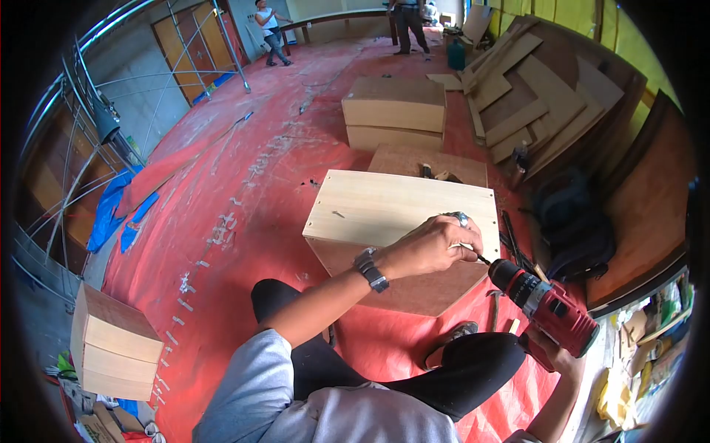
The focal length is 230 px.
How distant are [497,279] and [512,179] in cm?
120.4

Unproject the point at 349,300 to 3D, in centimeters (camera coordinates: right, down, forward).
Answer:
(-1.3, 9.7, 31.8)

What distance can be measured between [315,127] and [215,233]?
1154mm

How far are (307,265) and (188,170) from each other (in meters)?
1.805

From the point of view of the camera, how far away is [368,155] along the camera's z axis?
1401mm

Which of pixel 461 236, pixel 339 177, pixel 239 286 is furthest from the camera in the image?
pixel 239 286

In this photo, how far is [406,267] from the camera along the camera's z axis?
1.000ft

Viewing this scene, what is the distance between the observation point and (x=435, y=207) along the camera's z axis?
1.461 ft

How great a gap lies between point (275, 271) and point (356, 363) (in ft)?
1.918

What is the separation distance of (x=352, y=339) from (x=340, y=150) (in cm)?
120.7

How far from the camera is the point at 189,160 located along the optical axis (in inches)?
70.68

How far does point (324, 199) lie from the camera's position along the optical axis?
50.2 cm

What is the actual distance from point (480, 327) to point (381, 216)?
79.4 cm

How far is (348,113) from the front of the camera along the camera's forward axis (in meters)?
1.277

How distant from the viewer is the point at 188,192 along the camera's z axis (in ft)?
5.097

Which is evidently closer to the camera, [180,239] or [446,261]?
[446,261]

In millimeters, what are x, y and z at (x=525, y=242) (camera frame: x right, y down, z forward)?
(905, 50, 981)

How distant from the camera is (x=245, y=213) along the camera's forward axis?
4.360ft

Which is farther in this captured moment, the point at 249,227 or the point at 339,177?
the point at 249,227

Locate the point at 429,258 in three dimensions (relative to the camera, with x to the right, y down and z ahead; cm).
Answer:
(9.8, 3.5, 29.9)

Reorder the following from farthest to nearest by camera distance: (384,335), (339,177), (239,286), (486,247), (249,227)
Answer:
(249,227) → (239,286) → (384,335) → (339,177) → (486,247)

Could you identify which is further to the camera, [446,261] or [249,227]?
[249,227]

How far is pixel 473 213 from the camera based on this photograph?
43.1 cm
